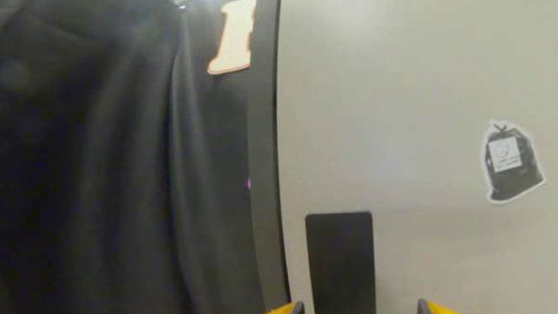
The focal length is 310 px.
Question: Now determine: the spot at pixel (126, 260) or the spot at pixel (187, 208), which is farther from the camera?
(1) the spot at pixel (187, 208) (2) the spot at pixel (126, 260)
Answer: (1) the spot at pixel (187, 208)

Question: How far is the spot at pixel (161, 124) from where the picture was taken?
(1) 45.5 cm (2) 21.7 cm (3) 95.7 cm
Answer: (3) 95.7 cm

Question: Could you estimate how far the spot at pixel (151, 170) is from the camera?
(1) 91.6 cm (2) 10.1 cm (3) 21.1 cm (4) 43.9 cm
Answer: (1) 91.6 cm

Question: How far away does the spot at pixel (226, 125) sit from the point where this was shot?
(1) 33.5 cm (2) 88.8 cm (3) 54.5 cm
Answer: (2) 88.8 cm

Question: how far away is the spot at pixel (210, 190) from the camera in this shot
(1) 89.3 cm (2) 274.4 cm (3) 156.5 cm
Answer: (1) 89.3 cm

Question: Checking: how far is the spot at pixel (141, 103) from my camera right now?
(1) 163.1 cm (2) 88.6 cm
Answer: (2) 88.6 cm

